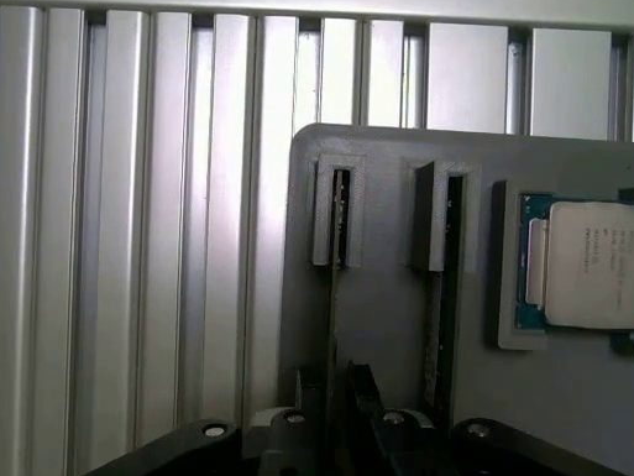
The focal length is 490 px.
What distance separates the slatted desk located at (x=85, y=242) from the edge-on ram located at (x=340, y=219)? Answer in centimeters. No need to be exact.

That's roughly 10 centimetres.

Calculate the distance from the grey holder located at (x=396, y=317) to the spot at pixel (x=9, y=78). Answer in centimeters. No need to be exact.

I get 17 centimetres.

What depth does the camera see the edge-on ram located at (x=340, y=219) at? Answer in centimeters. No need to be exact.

15 centimetres from the camera.

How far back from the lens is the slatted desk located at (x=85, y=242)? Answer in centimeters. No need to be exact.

Roughly 18 centimetres from the viewpoint.

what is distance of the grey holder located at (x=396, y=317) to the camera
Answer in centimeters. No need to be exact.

Roughly 18 centimetres.

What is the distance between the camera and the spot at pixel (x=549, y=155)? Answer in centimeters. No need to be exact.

Estimated at 18 centimetres.

